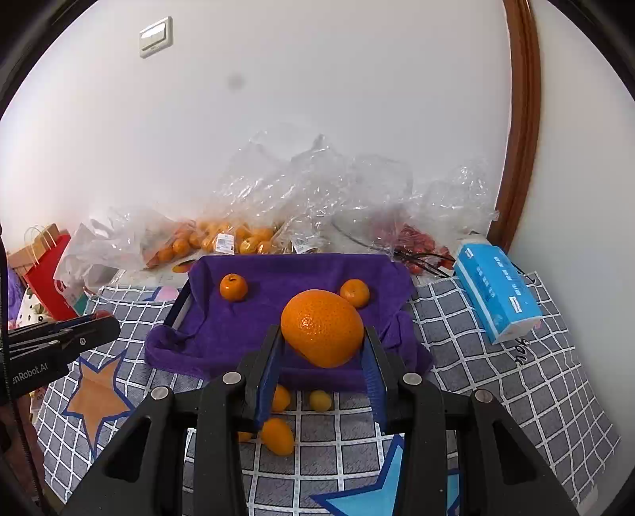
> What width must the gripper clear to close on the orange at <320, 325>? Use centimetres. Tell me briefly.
About 3.9 cm.
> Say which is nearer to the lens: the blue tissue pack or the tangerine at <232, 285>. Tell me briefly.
The blue tissue pack, it seems.
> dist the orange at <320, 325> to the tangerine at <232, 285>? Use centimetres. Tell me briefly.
Approximately 27.4 cm.
